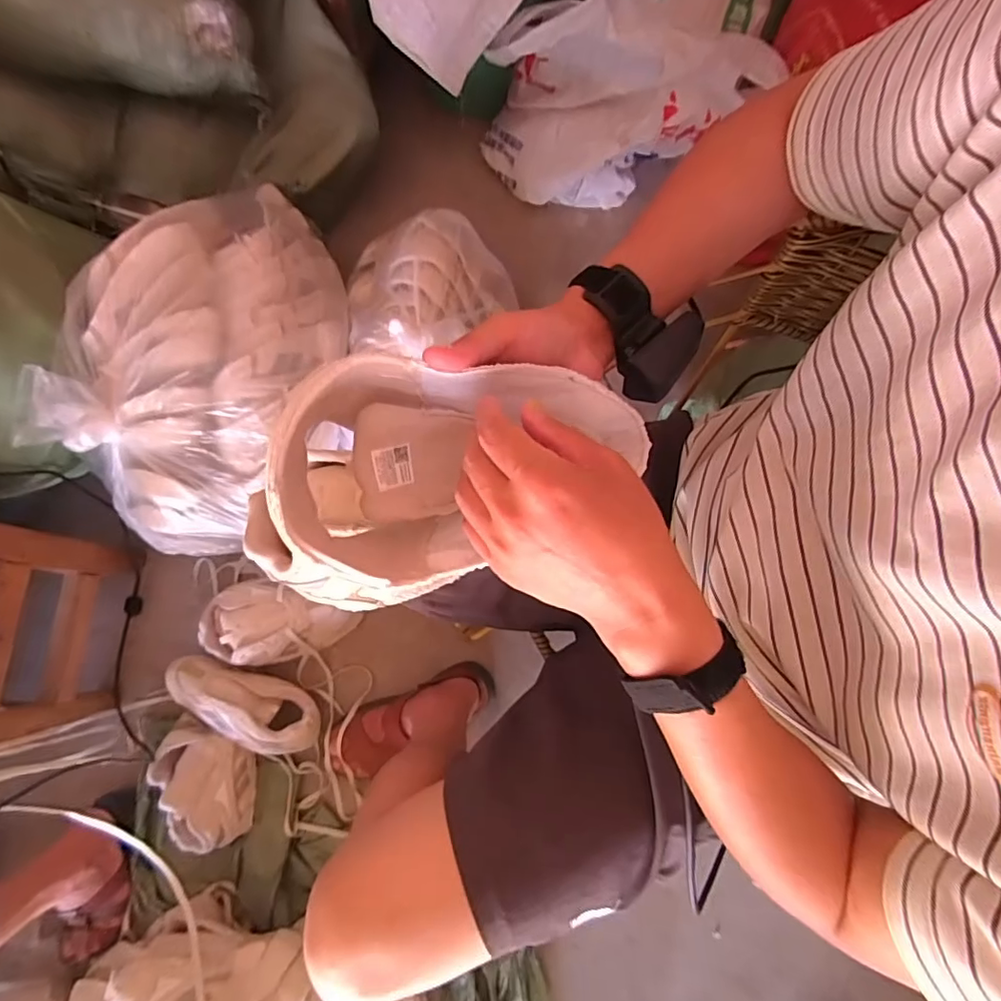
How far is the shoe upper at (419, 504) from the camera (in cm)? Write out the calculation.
Edges: (268, 444), (644, 469)
Physical size ≈ 22.9 cm
Apparent size = √((644 - 268)² + (469 - 444)²) = 377 px
Focal length ≈ 530 px
Depth = focal length · physical size / apparent size = 530 · 22.9 / 377 = 32.2 cm
